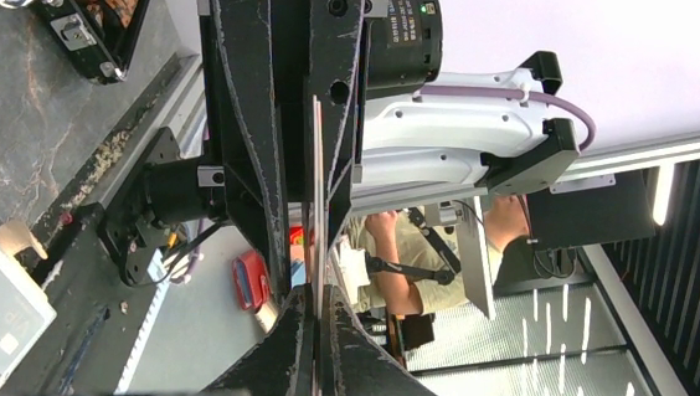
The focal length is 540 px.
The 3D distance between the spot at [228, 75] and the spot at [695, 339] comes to 4307 mm.
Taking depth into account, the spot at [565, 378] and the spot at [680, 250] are 1442 mm apart.
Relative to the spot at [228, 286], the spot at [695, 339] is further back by 2939 mm.
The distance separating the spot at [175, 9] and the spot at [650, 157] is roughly 734 mm.
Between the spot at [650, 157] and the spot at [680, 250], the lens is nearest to the spot at [650, 157].
